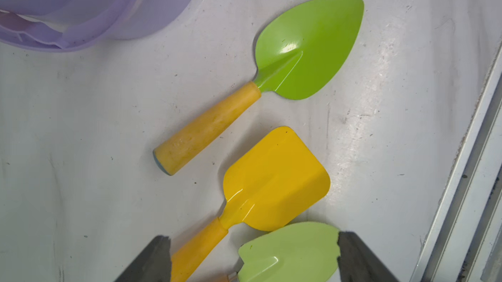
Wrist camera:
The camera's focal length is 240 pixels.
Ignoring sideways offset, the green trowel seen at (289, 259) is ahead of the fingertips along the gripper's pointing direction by 7.6 centimetres.
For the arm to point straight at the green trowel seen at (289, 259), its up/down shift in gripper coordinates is 13.1 centimetres down.
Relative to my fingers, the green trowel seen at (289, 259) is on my right.
